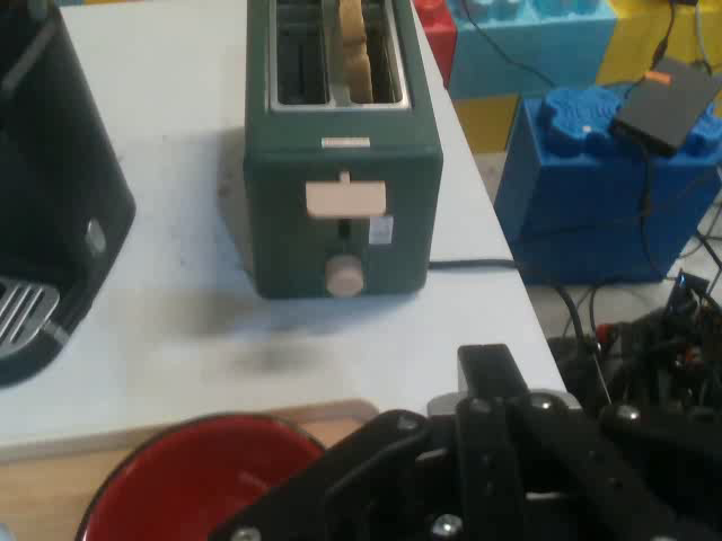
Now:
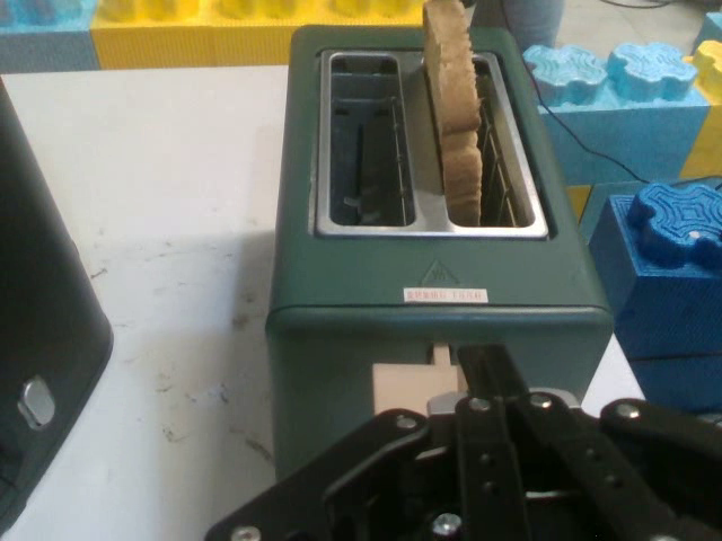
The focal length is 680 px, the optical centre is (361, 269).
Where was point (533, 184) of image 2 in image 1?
[404, 75]
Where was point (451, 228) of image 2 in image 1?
[351, 104]
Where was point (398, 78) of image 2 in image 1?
[322, 8]
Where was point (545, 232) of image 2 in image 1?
[408, 104]
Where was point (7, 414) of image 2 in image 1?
[78, 242]
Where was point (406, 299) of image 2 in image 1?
[323, 145]
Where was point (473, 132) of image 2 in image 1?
[363, 44]
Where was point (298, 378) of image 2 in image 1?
[264, 198]
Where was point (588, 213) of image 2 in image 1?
[517, 119]
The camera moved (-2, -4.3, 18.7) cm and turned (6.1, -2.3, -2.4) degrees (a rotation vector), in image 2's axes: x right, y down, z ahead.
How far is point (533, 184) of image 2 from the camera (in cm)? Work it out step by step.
In image 1: (404, 75)
Lens distortion: small
With the camera's turn undone = (404, 75) rotated by (-6.1, 2.3, 2.4) degrees = (437, 153)
Parallax in x = 437 - 533 = -96 px
Pixels from centre = 437 - 361 = 76 px
Depth = (focal length · move right - pixels from centre · move ahead) / parallax = (680 · (-2) - 76 · 18.7) / (-96) = (-1360 - 1421.2) / (-96) = -2781.2 / (-96) = 29.0 cm
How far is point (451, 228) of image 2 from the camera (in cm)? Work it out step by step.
In image 1: (351, 104)
Lens distortion: small
With the camera's turn undone = (351, 104) rotated by (-6.1, 2.3, 2.4) degrees = (384, 179)
Parallax in x = 384 - 451 = -67 px
Pixels from centre = 384 - 361 = 23 px
Depth = (focal length · move right - pixels from centre · move ahead) / parallax = (680 · (-2) - 23 · 18.7) / (-67) = (-1360 - 430.1) / (-67) = -1790.1 / (-67) = 26.7 cm
